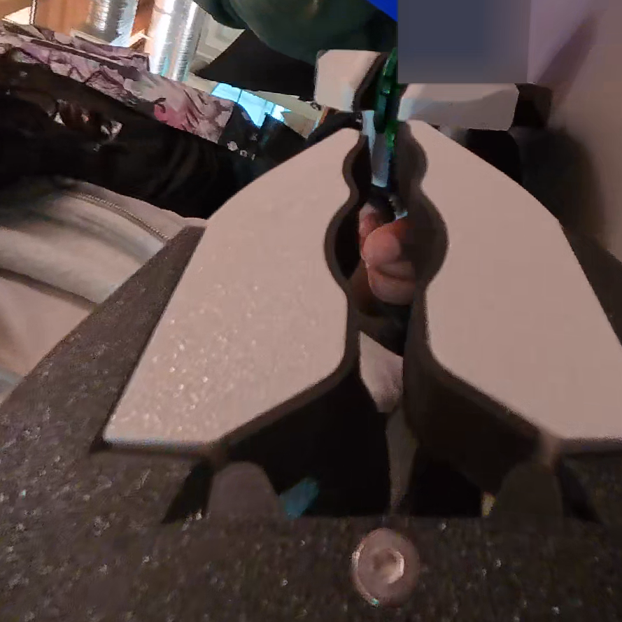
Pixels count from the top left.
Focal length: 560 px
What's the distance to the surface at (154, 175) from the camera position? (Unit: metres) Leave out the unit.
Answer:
1.005
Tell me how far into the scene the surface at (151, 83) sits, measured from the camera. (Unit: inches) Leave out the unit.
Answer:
43.7
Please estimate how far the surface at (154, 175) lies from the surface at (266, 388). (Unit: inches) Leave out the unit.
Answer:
39.4
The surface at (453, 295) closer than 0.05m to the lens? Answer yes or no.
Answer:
no
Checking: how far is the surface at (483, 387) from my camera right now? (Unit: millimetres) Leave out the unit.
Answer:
71
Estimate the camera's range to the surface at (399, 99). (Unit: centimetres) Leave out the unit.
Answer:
12.8
